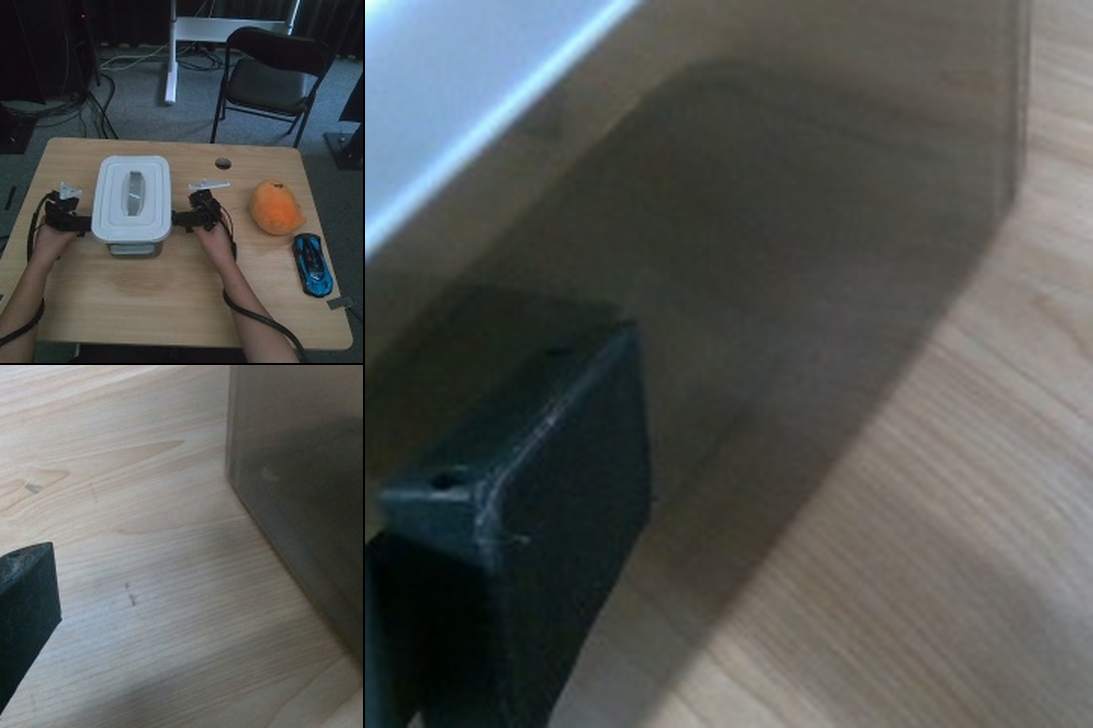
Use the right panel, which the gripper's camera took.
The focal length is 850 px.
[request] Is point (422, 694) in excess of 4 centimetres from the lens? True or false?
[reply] True.
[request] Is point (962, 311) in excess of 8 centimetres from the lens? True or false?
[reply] True.
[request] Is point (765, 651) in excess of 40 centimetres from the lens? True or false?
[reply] False.
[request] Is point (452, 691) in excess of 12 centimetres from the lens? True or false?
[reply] False.
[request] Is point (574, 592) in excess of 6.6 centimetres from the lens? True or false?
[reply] True.
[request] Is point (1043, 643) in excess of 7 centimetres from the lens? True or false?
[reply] True.
